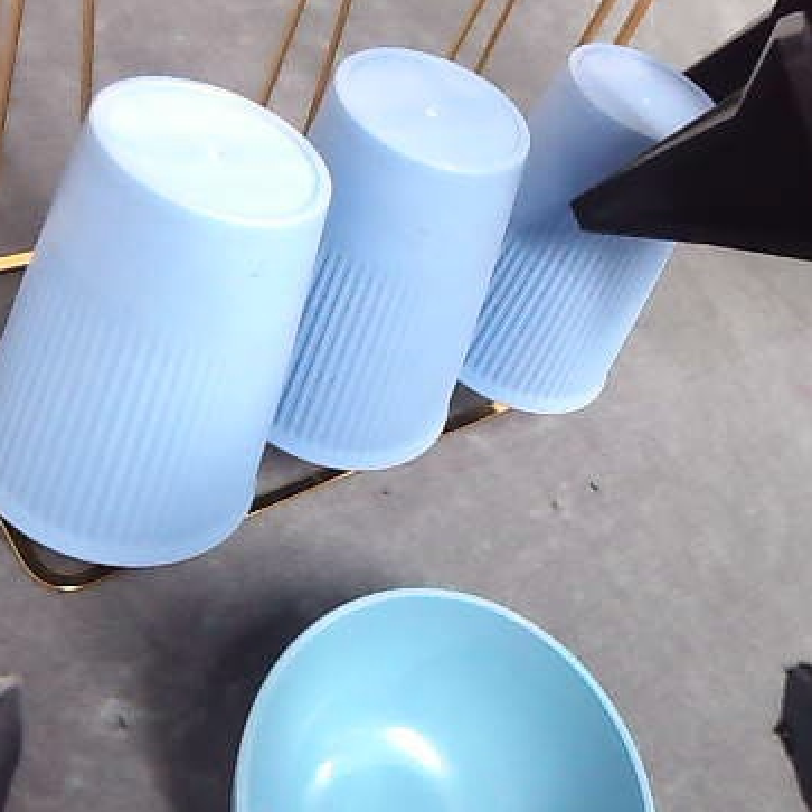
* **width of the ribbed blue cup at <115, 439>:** 2.7 inches
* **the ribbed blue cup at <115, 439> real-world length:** 5.0 inches
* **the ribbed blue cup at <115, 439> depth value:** 9.9 inches
